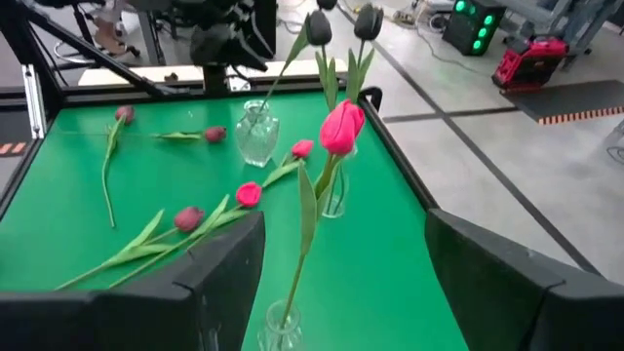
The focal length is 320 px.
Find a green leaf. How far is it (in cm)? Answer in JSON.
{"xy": [306, 190], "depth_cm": 28.4}
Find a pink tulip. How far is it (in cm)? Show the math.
Pixel: (250, 190)
Opposite edges: (242, 204), (256, 184)
Size in the image = √((256 − 242)² + (204 − 184)²) = 24 px
Physical size ≈ 4.4 cm
Distance from the camera = focal length × physical size ÷ size in the image = 320 × 4.4 ÷ 24 = 58.7 cm
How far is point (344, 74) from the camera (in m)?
0.905
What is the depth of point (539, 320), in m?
0.058
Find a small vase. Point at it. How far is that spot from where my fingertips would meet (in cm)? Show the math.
Where the fingertips would meet: at (341, 226), depth ≈ 10.9 cm
Small vase: at (258, 125), depth ≈ 58.0 cm
Ahead = object depth − fingertip depth = 58.0 − 10.9 = 47.1 cm
Right of the fingertips ≈ -10.5 cm
Down from the fingertips ≈ -10.6 cm
Straight-line distance = √(ahead² + right² + down²) = √(47.1² + (-10.5)² + (-10.6)²) = 49.4 cm
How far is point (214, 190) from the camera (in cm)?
58.7
